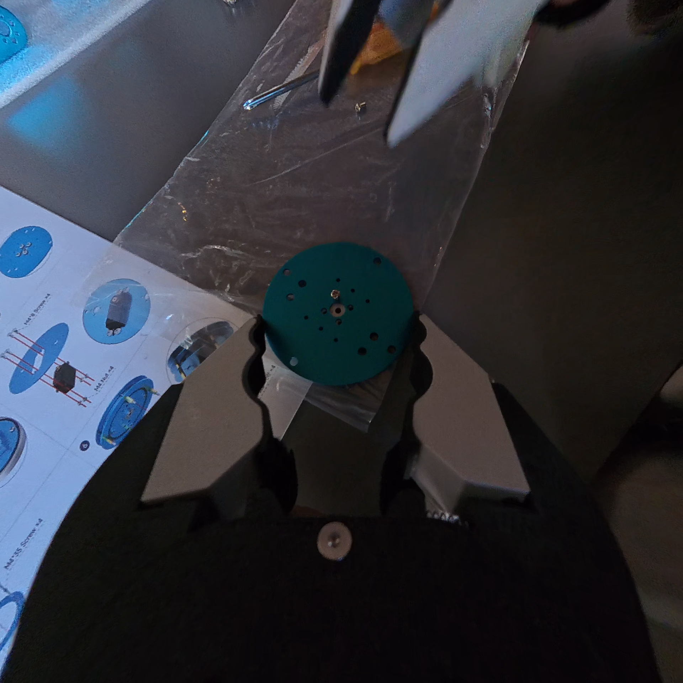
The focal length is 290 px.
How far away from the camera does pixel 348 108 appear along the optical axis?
19.1 centimetres

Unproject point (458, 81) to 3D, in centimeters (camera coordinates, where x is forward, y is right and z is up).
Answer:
(9.9, 4.0, 9.0)

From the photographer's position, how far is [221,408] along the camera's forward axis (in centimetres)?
8.0

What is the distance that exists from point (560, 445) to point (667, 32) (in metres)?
0.282

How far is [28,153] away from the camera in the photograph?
19.9 centimetres

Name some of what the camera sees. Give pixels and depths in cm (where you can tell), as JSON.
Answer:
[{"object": "orange-handled screwdriver", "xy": [377, 44], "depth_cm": 18.9}, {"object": "teal round disc", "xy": [332, 347], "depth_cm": 14.6}, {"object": "small loose screw", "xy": [360, 106], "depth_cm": 18.9}, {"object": "clear plastic sheet", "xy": [313, 192]}]

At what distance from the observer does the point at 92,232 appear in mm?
181

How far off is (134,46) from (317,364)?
286mm

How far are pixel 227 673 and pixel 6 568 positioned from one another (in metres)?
0.184

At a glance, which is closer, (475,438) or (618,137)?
(475,438)

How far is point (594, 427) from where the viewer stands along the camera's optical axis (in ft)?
0.448

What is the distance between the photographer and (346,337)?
0.147 m

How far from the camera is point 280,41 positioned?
0.209 m

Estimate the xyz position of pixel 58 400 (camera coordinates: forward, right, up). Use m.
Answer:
(0.155, -0.153, -0.032)

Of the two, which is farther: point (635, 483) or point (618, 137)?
point (618, 137)

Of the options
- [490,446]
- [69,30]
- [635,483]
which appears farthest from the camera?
[69,30]

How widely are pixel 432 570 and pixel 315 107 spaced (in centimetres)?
24.6

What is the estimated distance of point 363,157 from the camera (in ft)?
0.595
